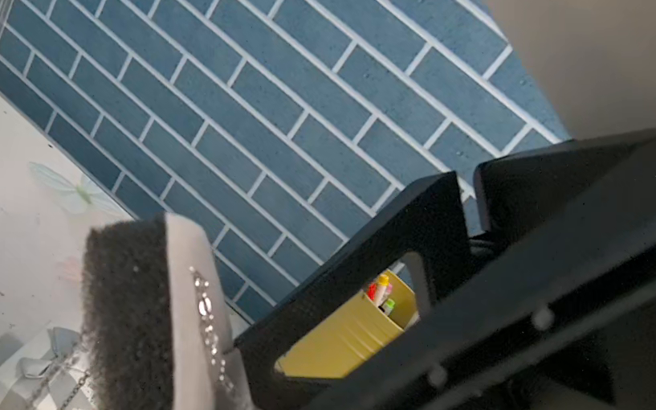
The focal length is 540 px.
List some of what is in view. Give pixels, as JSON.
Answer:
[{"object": "chain", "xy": [208, 317]}]

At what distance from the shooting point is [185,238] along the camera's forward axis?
93mm

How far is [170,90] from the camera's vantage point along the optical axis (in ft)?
2.135

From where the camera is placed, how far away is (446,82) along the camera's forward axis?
60.9 cm

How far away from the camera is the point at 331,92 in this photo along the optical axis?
24.63 inches

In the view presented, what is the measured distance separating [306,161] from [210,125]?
0.123 m

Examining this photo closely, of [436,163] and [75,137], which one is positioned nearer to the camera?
[436,163]

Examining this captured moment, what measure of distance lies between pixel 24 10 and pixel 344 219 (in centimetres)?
47.8

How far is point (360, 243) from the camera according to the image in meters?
0.133

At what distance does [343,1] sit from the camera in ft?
1.998

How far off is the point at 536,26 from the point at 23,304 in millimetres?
411

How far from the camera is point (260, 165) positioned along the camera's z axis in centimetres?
65.1

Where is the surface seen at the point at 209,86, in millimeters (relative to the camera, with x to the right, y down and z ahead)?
(-145, -129, 644)

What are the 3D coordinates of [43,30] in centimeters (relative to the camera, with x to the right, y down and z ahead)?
(-36.7, -21.0, 66.0)

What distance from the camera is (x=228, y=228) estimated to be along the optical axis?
67.0cm

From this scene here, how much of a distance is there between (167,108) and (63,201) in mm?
176
